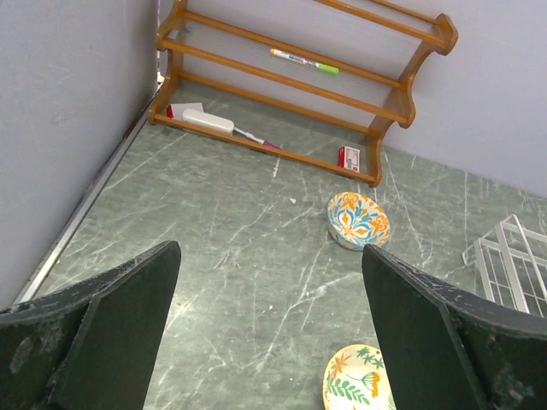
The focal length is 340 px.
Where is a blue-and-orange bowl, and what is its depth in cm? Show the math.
Location: (358, 219)
Edges: (356, 192), (360, 250)
Size in pixels = √((360 − 356)² + (250 − 192)²) = 58 px
True size ≈ 10.9 cm
Depth = focal length × true size / size in pixels = 340 × 10.9 / 58 = 63.9 cm
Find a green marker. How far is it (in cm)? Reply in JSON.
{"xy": [303, 62], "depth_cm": 67.4}
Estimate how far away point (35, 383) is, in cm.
6.6
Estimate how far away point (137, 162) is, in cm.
60.4
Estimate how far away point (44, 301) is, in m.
0.082
